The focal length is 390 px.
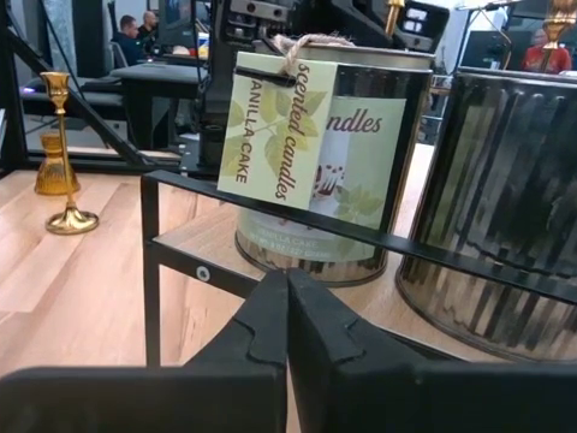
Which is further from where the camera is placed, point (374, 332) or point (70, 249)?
point (70, 249)

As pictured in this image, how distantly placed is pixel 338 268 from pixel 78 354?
0.25 metres

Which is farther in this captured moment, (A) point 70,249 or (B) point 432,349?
(A) point 70,249

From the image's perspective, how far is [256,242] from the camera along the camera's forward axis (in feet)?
0.56

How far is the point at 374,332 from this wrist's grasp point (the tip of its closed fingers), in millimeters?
42

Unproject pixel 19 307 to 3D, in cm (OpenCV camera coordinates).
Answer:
(-25.1, 8.5, 33.8)

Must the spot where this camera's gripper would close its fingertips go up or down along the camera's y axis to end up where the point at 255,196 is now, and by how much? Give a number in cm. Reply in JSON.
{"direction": "up", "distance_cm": 2.6}

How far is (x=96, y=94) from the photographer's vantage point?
3.863 ft

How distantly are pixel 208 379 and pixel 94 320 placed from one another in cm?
35.5

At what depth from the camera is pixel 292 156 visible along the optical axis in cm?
13.7

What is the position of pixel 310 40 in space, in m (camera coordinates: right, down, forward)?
(0.007, -0.059, 0.132)

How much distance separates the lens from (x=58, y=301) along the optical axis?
0.35m

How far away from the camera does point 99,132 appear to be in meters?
0.68

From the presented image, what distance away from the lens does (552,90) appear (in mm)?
119

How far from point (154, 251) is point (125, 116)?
1.13 m

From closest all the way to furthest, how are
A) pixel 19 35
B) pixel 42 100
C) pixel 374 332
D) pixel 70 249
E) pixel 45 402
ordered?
pixel 45 402 → pixel 374 332 → pixel 70 249 → pixel 19 35 → pixel 42 100

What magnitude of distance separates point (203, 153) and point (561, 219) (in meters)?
0.65

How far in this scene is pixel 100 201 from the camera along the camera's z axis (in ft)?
1.91

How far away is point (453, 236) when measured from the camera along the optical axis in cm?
14.8

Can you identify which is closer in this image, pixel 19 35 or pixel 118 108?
pixel 19 35

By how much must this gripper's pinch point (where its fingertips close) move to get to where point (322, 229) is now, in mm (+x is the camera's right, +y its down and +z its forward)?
(13, -15, 32)

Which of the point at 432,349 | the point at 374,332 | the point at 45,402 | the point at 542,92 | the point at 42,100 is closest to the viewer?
the point at 45,402

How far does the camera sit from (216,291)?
40.4cm

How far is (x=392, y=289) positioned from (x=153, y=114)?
1.14 meters

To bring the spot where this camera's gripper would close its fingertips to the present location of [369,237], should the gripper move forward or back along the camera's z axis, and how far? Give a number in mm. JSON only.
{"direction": "forward", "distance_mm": 30}

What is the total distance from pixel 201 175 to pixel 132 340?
16.95 inches

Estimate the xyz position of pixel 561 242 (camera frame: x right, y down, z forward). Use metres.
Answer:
(0.086, 0.008, 0.132)
